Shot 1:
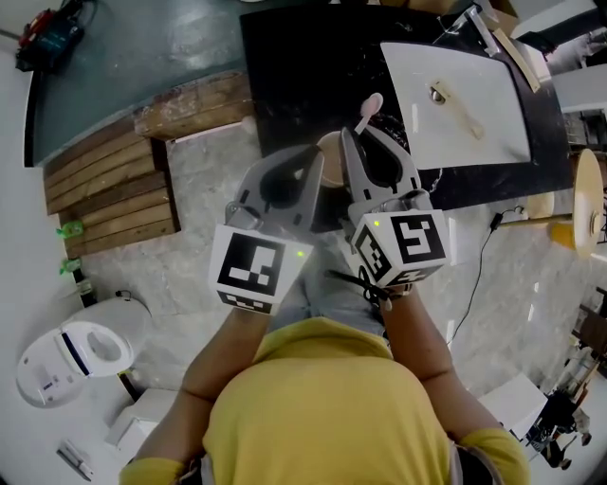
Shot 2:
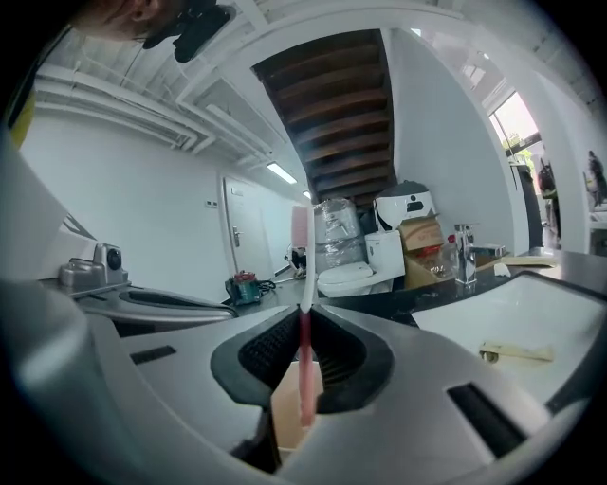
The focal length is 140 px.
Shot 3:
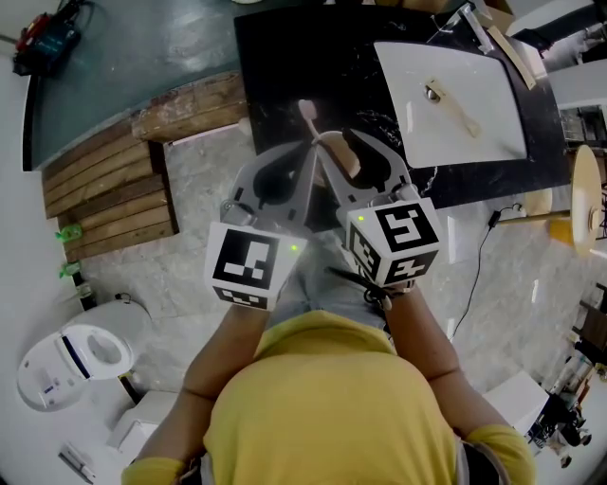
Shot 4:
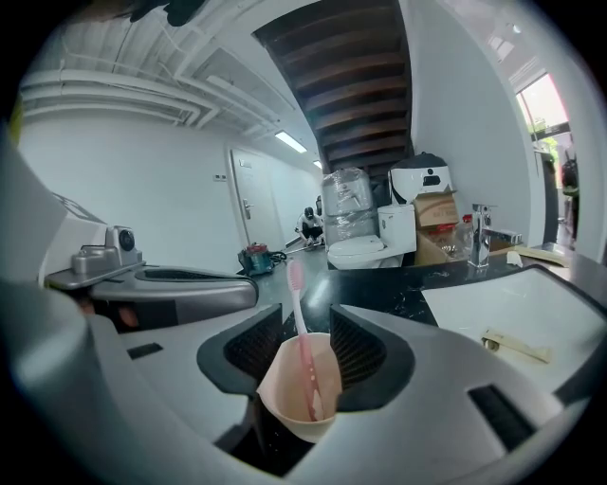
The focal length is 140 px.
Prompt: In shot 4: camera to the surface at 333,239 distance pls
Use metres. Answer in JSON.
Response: {"value_m": 1.52}

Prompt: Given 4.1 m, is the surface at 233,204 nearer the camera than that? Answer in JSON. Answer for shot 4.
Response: {"value": true}

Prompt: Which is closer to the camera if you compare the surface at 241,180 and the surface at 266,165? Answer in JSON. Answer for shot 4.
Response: {"value": "surface at 241,180"}

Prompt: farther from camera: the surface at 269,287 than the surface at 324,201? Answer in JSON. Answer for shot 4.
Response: {"value": true}

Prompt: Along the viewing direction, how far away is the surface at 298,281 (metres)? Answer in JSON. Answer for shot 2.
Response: {"value_m": 2.68}

